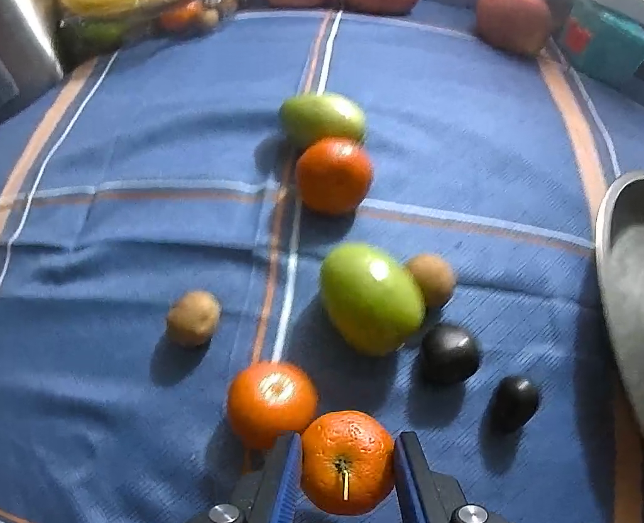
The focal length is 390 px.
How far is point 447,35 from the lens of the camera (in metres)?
0.303

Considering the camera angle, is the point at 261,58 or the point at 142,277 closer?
the point at 142,277

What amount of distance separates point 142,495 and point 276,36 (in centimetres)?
34.0

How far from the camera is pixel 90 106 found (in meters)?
0.262

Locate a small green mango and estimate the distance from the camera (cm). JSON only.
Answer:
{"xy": [322, 117], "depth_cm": 20.3}

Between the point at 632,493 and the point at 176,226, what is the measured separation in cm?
30.4

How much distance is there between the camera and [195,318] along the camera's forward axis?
163 millimetres

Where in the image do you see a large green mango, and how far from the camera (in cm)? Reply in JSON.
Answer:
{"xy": [373, 299], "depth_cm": 15.2}

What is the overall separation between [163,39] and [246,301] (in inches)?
11.22

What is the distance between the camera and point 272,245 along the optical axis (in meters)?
0.197

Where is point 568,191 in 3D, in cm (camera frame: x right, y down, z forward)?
(16.5, -5.6, 22.2)

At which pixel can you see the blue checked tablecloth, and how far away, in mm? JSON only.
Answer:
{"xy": [84, 248], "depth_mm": 199}

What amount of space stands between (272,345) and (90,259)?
0.399 feet

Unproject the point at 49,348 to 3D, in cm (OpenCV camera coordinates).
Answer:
(-15.3, 4.0, 17.3)

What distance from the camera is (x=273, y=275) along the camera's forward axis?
0.627 feet

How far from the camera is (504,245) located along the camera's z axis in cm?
20.2

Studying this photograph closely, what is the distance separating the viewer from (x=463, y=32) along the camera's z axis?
310mm

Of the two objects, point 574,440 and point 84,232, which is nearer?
point 574,440

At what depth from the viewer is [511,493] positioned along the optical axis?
14.3cm

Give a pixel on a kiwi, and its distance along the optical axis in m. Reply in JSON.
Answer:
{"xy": [431, 279], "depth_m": 0.172}

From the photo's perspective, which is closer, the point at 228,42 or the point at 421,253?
the point at 421,253
